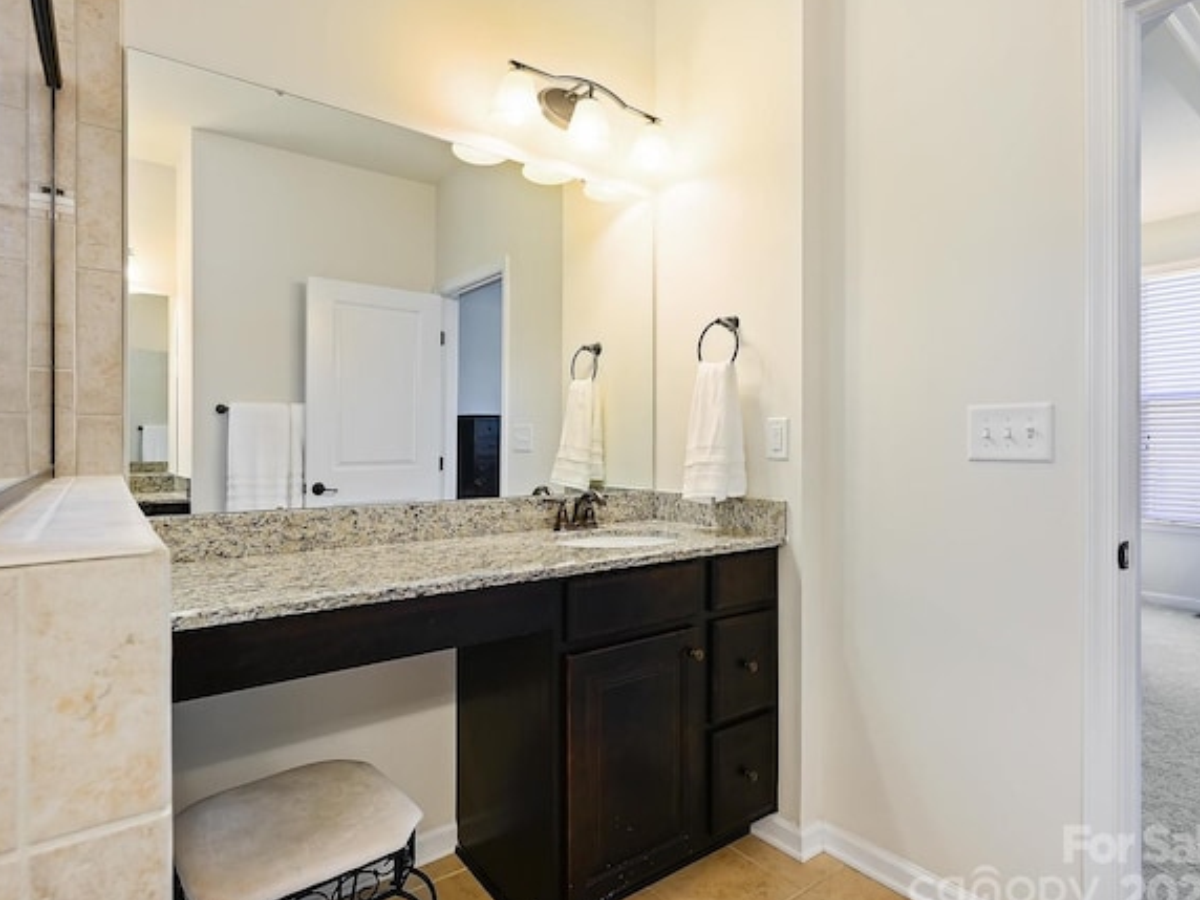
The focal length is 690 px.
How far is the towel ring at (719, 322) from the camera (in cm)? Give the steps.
Edges: (731, 315), (731, 361)
Physical size ≈ 14.0 cm
Size in the image = 361 - 315 = 46 px
Depth = focal length · physical size / size in the image = 690 · 14.0 / 46 = 210.0 cm
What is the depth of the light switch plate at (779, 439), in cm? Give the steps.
Edges: (777, 417), (777, 461)
Physical size ≈ 12.4 cm
Size in the image = 461 - 417 = 44 px
Depth = focal length · physical size / size in the image = 690 · 12.4 / 44 = 194.5 cm
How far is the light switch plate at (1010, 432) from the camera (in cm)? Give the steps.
Edges: (967, 432), (1052, 432)
Physical size ≈ 19.6 cm
Size in the image = 1052 - 967 = 85 px
Depth = focal length · physical size / size in the image = 690 · 19.6 / 85 = 159.1 cm
